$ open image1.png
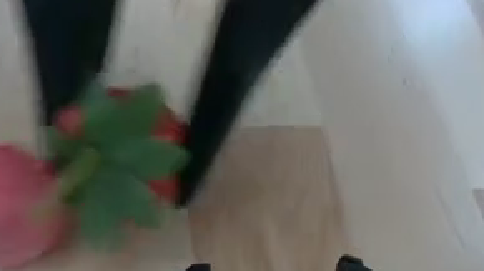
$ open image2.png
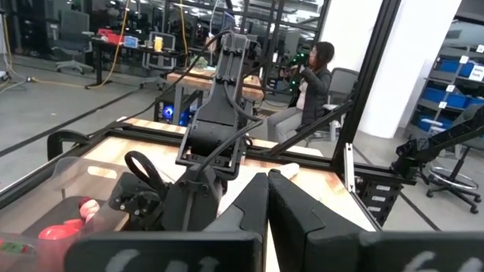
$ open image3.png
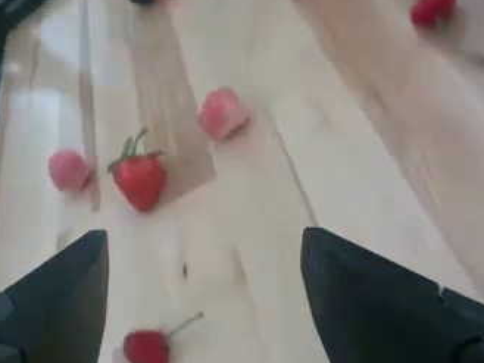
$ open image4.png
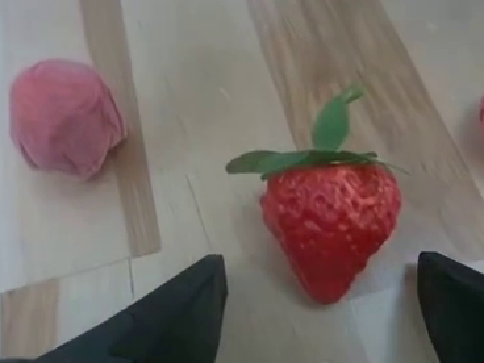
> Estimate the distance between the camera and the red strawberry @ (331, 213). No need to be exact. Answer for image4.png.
9 centimeters.
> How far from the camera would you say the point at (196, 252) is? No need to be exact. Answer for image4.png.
12 centimeters.
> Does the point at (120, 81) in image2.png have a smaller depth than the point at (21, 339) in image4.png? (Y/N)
N.
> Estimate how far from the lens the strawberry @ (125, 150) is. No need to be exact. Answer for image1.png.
12 centimeters.
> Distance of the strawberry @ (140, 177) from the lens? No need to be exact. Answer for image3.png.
29 centimeters.
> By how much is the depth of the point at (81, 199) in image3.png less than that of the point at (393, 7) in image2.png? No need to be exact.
33 centimeters.
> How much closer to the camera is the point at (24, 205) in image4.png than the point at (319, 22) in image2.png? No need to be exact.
412 centimeters.
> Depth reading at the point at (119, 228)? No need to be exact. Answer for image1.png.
13 centimeters.
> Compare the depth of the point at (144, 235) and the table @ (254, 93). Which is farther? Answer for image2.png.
The table @ (254, 93).
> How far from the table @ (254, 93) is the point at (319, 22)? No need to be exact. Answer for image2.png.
301 centimeters.
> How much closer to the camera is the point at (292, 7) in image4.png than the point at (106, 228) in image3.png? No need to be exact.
16 centimeters.
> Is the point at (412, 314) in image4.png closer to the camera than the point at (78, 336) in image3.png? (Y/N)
N.
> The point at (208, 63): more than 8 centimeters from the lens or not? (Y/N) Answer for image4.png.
Y.
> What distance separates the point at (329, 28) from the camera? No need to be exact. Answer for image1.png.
21 centimeters.
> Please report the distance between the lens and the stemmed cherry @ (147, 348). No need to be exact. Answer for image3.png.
24 centimeters.
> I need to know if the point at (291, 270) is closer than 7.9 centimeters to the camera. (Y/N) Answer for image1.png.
N.
